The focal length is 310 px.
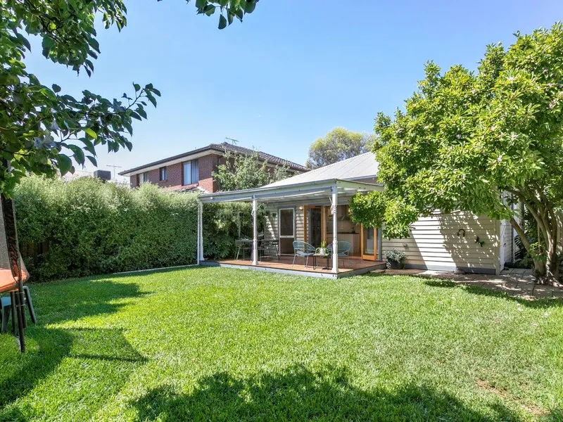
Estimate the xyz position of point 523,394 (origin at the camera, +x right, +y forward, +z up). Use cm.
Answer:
(233, 303, -176)

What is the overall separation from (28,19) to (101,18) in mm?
1039

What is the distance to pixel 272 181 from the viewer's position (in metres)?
21.0

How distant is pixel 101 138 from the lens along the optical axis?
6.49ft

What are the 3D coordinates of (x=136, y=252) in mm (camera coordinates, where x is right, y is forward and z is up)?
(-5343, 11578, -1514)

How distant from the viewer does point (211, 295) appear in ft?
23.6

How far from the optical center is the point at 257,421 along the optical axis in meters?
2.63

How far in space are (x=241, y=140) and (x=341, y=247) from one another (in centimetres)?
1478

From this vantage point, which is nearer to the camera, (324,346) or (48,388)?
(48,388)

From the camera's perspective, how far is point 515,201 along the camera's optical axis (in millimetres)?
8719

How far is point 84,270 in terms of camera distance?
34.6ft

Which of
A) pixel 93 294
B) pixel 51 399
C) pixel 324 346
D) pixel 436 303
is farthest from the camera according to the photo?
pixel 93 294

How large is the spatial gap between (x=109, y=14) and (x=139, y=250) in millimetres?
10074

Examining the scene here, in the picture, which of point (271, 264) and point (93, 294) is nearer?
point (93, 294)

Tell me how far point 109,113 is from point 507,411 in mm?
3951

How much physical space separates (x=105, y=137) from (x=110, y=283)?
814 centimetres

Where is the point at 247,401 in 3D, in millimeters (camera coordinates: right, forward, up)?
(-315, 2902, -1761)

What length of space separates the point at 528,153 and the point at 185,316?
6.70 meters

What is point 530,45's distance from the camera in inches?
243

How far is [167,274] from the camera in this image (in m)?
10.4

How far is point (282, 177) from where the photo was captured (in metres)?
21.4

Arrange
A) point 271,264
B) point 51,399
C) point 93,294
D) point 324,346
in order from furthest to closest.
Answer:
point 271,264 → point 93,294 → point 324,346 → point 51,399

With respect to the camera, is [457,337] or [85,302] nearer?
[457,337]
